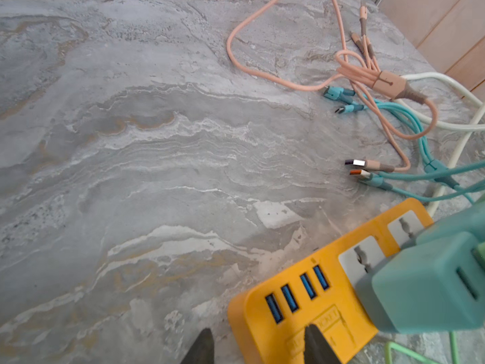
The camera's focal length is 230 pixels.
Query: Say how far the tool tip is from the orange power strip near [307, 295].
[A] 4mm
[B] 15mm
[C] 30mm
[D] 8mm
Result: C
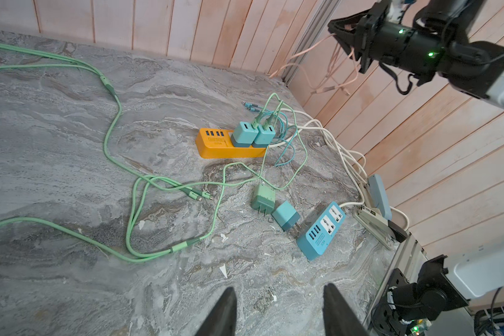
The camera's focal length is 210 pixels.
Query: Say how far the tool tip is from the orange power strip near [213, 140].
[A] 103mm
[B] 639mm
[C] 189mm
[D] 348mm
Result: D
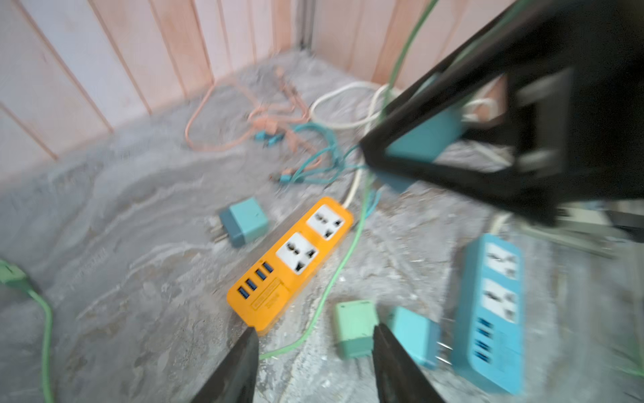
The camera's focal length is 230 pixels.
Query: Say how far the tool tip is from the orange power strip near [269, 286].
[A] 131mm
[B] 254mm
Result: A
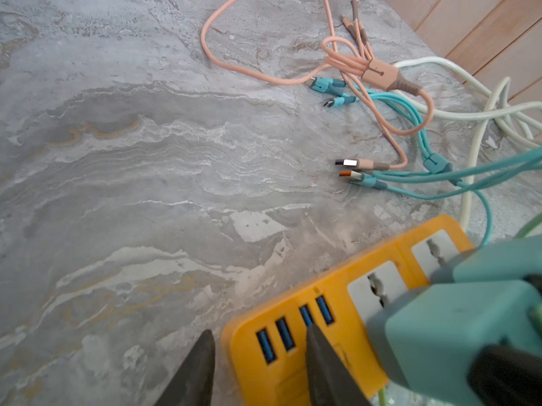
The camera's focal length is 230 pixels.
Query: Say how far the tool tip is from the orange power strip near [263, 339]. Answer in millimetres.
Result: 6mm.
